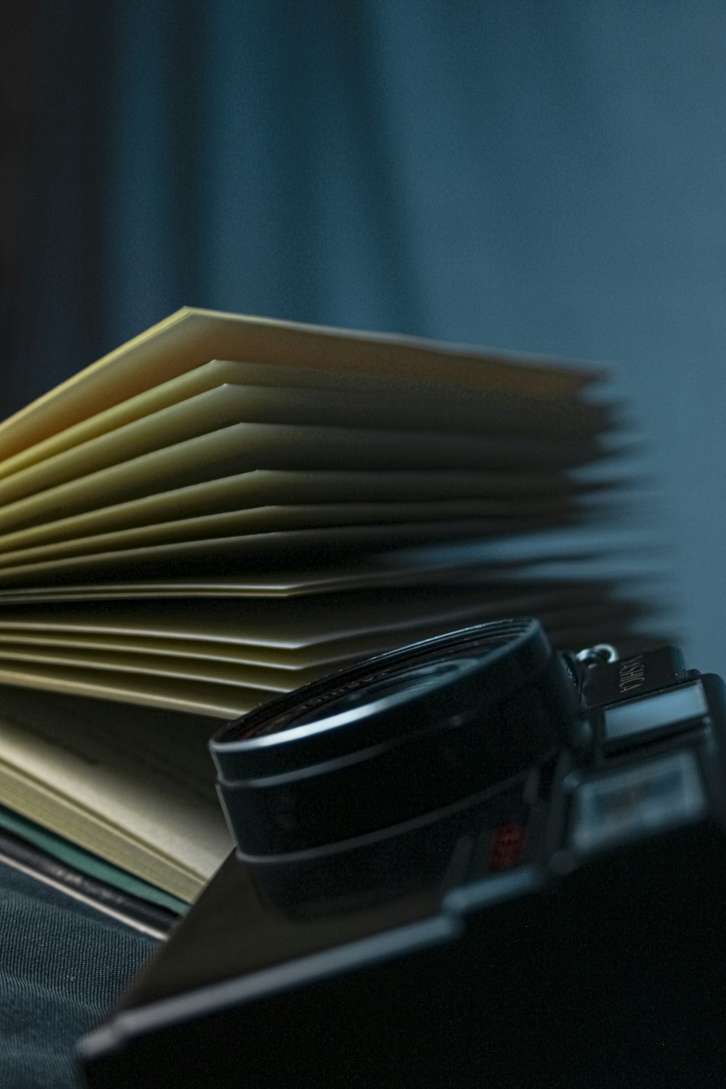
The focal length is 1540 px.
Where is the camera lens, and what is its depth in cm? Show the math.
Location: (394, 738)
Endpoints: (224, 804), (567, 673)
Apparent span = √((567 − 224)² + (804 − 673)²) = 367 px
Actual span ≈ 5.3 cm
Distance from the camera = focal length × actual span ÷ apparent span = 1540 × 5.3 ÷ 367 = 22.2 cm
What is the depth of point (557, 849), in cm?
19.2
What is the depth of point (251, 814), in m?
0.228
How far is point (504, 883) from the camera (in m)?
0.189
